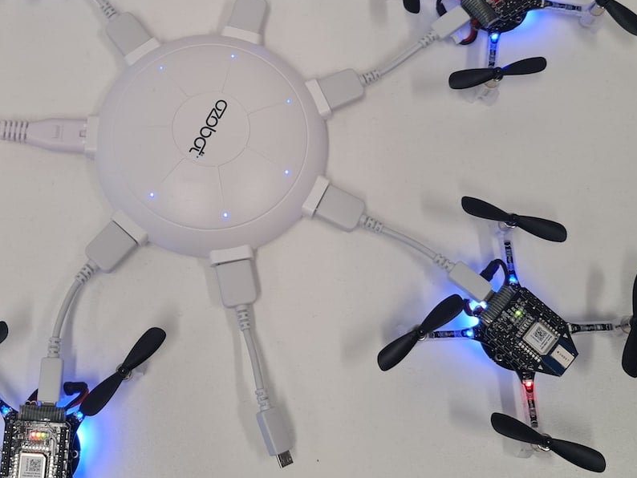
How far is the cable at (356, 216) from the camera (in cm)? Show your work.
Endpoints: (308, 194), (492, 286)
Actual size ≈ 9.1 cm
Size in pixels = √((492 − 308)² + (286 − 194)²) = 206 px
Focal length ≈ 930 px
Distance = focal length × actual size / size in pixels = 930 × 9.1 / 206 = 41.1 cm
